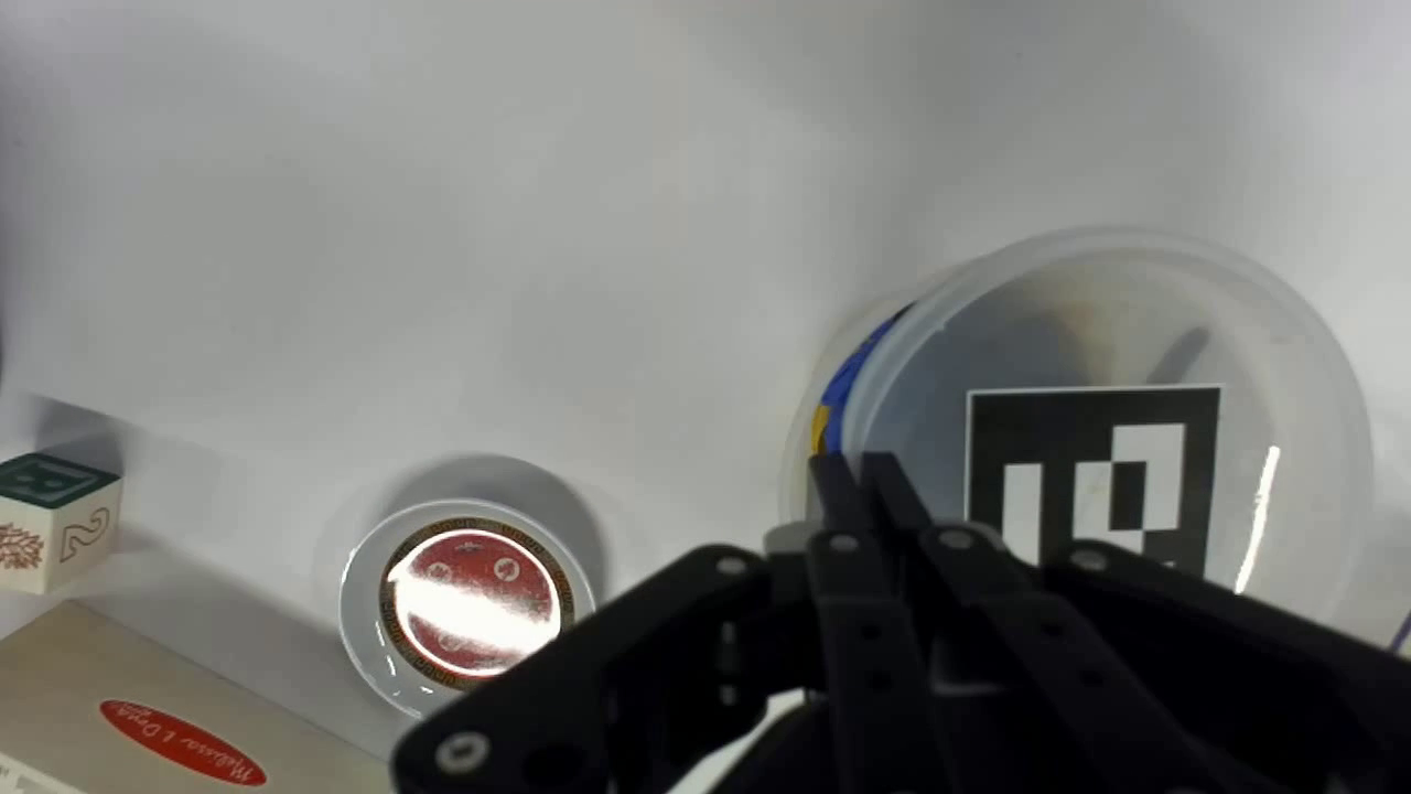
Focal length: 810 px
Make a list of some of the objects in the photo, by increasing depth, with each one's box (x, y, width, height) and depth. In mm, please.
white round container: [838, 229, 533, 389], 179 mm
beige cardboard box: [0, 453, 122, 140], 246 mm
beige cardboard box: [0, 602, 390, 192], 255 mm
white round container: [779, 271, 169, 252], 269 mm
white round container: [340, 498, 254, 220], 279 mm

